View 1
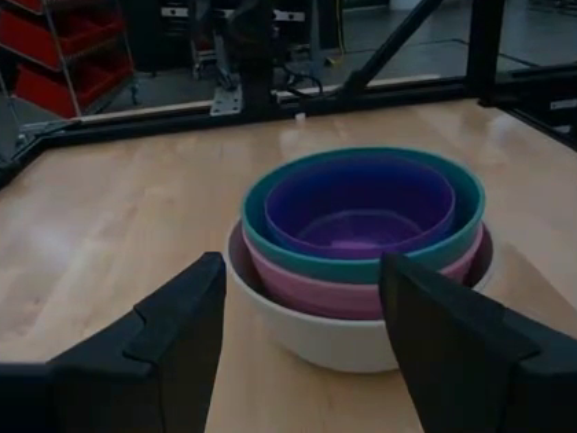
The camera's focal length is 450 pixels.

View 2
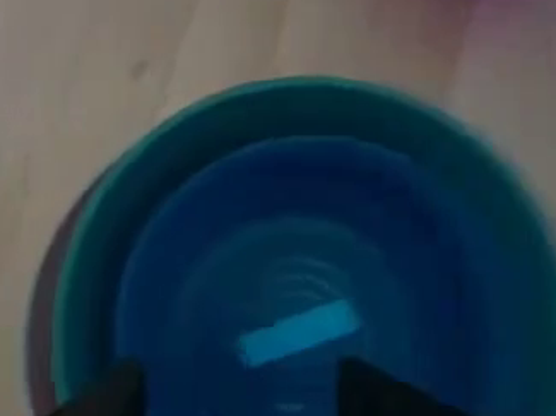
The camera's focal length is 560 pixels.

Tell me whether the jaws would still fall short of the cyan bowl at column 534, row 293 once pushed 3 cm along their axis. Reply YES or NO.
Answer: YES
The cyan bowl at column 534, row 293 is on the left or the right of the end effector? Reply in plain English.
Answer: Pretty sure it's right.
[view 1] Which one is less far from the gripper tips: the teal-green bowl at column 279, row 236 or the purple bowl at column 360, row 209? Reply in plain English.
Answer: The closer one is the teal-green bowl.
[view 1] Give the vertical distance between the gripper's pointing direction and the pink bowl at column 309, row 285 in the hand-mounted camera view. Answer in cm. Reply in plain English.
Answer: Jog 6.9 cm down.
